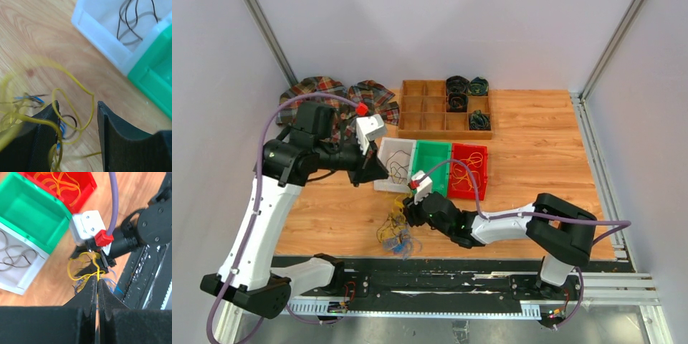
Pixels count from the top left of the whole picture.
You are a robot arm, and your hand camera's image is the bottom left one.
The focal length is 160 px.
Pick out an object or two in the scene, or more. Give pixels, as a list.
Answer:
- black cable (4, 253)
- taut yellow strand (98, 267)

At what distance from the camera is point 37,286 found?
0.44 meters

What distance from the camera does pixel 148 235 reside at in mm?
215

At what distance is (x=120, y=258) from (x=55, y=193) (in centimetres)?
25.1

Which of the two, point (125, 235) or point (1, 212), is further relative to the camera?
point (1, 212)

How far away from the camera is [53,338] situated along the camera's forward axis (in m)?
0.03

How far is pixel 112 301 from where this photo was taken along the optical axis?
0.09 meters

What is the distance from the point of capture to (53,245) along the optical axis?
1.399 ft

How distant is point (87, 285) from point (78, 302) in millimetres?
33

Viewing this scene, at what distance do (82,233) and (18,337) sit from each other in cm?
19.8

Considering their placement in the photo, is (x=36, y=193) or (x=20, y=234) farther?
(x=36, y=193)

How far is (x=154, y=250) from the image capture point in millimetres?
493

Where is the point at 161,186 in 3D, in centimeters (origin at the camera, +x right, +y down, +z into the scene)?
(25.6, -24.1, 52.7)

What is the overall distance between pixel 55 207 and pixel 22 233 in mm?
109

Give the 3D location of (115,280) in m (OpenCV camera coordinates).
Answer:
(0.086, 0.067, 0.467)

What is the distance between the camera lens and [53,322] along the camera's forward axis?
0.03 metres

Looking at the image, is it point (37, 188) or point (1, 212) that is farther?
point (1, 212)

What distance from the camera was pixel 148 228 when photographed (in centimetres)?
21.4
